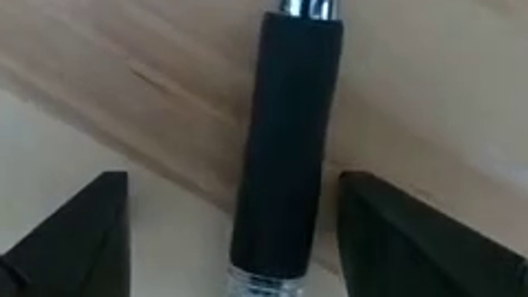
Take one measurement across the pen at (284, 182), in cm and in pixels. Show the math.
Real span ≈ 1.1 cm
Endpoints: (242, 176), (320, 187)
Span in the image = √((320 − 242)² + (187 − 176)²) = 79 px
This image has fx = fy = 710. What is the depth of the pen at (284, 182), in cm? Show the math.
Distance = focal length × real span / span in the image = 710 × 1.1 / 79 = 9.9 cm
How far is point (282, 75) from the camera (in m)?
0.097
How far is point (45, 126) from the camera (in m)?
0.108
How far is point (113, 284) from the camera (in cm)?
8.3
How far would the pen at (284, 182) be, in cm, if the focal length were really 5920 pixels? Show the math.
Distance = focal length × real span / span in the image = 5920 × 1.1 / 79 = 82.4 cm
